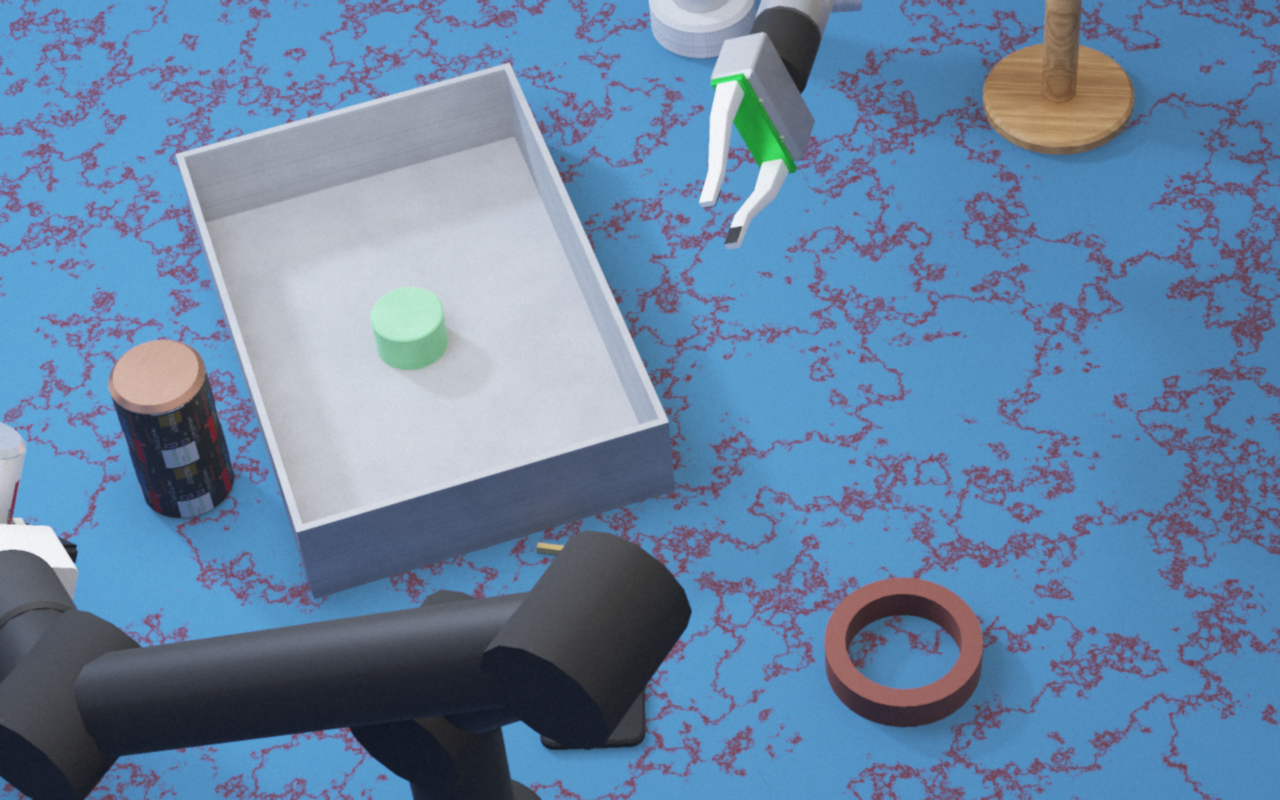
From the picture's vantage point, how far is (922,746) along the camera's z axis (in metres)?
1.88

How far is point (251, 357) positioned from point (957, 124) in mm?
568

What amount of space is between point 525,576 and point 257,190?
418mm

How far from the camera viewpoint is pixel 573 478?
6.497ft

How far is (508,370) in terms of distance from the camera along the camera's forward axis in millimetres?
2104

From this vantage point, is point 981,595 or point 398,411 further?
point 398,411

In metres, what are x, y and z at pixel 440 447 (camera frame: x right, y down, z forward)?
(-0.141, 0.034, 2.062)

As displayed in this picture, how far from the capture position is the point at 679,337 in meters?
2.12

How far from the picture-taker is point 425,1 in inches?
93.39

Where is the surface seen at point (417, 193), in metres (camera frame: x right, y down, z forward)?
(-0.170, -0.158, 2.227)

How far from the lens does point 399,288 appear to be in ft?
6.95

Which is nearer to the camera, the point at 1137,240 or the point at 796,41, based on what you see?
the point at 796,41

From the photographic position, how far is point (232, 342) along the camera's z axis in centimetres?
212.8

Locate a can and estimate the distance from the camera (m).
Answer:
[172,428], 1.962 m

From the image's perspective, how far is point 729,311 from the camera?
213.1 centimetres

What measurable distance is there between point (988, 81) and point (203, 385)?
672 mm

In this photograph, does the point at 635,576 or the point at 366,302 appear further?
the point at 366,302

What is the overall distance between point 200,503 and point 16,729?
0.42 meters
